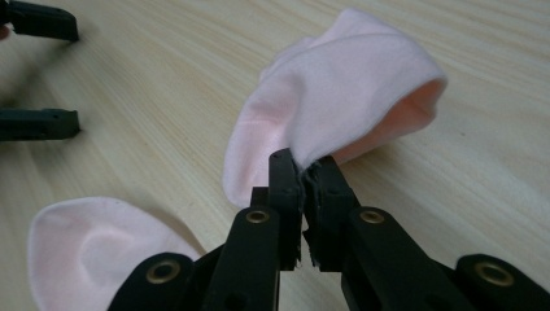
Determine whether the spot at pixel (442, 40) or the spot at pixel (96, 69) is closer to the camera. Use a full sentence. In the depth comparison of the spot at pixel (442, 40) and the spot at pixel (96, 69), the closer one is the spot at pixel (442, 40).
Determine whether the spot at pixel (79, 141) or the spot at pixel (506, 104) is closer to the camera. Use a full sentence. In the depth comparison of the spot at pixel (79, 141) and the spot at pixel (506, 104), the closer one is the spot at pixel (506, 104).
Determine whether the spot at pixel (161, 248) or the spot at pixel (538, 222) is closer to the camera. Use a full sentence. In the depth comparison of the spot at pixel (161, 248) and the spot at pixel (538, 222), the closer one is the spot at pixel (538, 222).
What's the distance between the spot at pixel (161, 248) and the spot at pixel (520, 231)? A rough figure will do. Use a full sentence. Taking depth into account, the spot at pixel (161, 248) and the spot at pixel (520, 231) are 16 centimetres apart.
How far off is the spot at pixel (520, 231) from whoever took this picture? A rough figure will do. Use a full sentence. The range from the camera to the spot at pixel (520, 231) is 11 centimetres.
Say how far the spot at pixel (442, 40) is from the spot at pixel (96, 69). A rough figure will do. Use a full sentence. The distance of the spot at pixel (442, 40) from the spot at pixel (96, 69) is about 23 centimetres.
